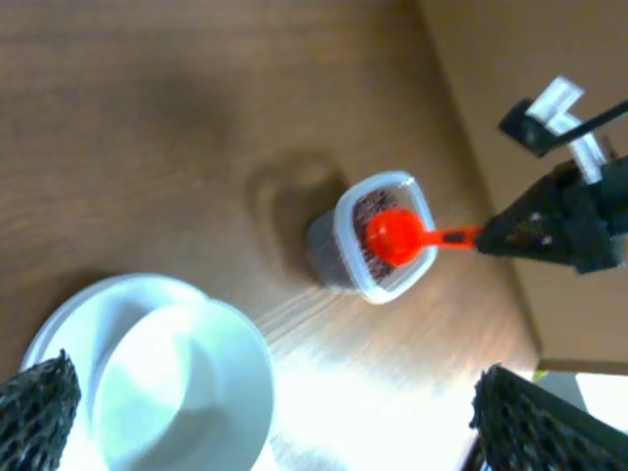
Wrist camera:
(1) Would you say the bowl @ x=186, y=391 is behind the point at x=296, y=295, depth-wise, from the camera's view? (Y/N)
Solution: N.
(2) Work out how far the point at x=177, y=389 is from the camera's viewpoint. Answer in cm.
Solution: Approx. 28.2 centimeters.
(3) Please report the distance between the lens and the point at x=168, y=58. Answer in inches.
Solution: Approx. 15.1 inches.
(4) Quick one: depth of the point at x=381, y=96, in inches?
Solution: Approx. 25.5 inches.
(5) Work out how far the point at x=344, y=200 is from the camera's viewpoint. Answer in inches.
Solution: Approx. 16.2 inches.
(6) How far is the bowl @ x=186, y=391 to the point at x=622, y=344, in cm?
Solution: Approx. 83.4 centimeters.
